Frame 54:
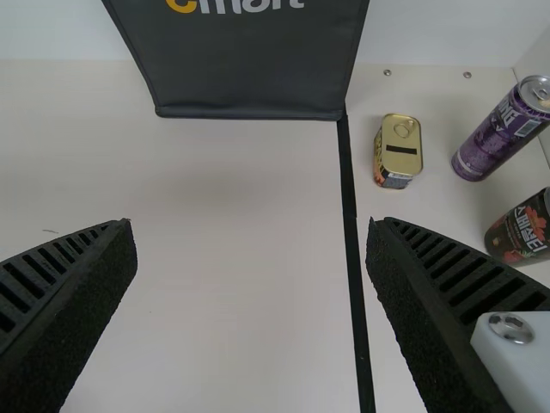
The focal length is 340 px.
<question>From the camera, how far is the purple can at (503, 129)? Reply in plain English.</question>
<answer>The depth is 0.402 metres.</answer>
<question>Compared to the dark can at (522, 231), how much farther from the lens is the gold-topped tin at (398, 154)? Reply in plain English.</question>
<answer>0.077 metres.</answer>
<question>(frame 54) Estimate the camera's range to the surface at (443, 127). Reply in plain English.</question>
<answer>About 0.539 metres.</answer>
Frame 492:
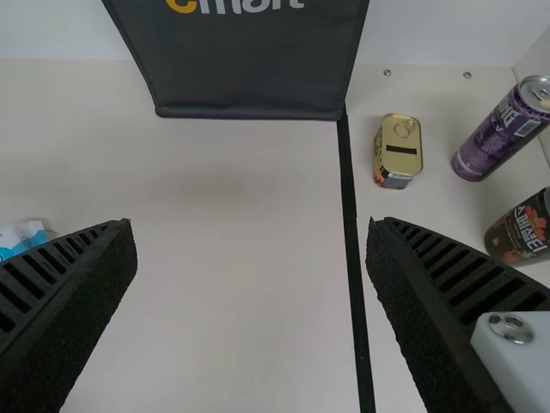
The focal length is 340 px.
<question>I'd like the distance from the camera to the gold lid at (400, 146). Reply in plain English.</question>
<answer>Approximately 0.466 metres.</answer>
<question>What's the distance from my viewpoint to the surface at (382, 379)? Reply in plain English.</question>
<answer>Roughly 0.384 metres from the viewpoint.</answer>
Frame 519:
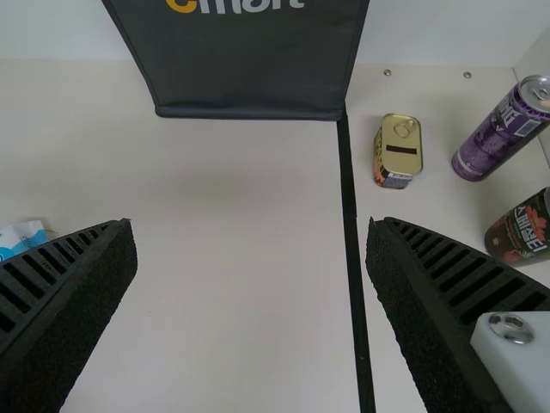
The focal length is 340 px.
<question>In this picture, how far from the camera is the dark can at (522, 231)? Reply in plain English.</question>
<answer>I'd estimate 0.383 metres.</answer>
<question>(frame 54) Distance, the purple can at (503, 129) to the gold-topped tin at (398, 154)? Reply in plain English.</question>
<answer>The distance is about 0.123 metres.</answer>
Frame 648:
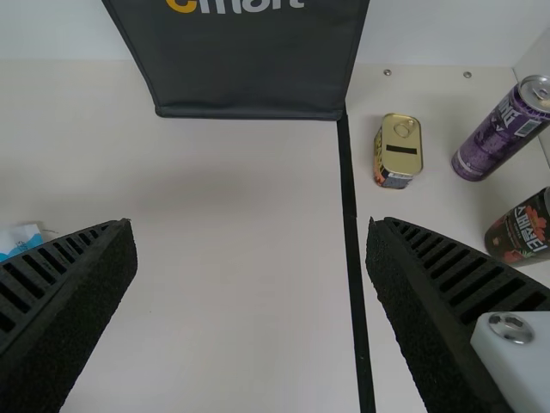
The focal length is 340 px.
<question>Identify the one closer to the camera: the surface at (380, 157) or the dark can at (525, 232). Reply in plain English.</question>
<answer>The dark can at (525, 232), it seems.</answer>
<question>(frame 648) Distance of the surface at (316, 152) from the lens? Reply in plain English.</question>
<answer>About 0.513 metres from the camera.</answer>
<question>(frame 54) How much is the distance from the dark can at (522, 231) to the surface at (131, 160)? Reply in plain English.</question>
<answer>Best guess: 0.520 metres.</answer>
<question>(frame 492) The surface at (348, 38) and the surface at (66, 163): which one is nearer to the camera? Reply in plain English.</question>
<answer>The closer one is the surface at (348, 38).</answer>
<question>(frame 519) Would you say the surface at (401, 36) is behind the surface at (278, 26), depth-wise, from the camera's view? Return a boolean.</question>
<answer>True</answer>
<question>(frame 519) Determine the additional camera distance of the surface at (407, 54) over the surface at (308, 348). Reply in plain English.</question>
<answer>My estimate is 0.182 metres.</answer>
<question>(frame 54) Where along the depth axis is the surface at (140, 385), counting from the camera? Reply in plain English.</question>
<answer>It's about 0.378 metres away.</answer>
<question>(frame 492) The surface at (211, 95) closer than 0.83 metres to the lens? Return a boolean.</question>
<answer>True</answer>
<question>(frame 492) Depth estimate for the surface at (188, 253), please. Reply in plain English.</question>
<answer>It's roughly 0.443 metres from the lens.</answer>
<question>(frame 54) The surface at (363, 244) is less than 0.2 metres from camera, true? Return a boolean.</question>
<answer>False</answer>
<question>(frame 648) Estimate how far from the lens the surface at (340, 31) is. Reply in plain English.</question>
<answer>Approximately 0.403 metres.</answer>
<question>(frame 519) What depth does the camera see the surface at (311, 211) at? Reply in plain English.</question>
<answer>About 0.472 metres from the camera.</answer>
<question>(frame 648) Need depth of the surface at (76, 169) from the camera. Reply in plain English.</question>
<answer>Close to 0.493 metres.</answer>
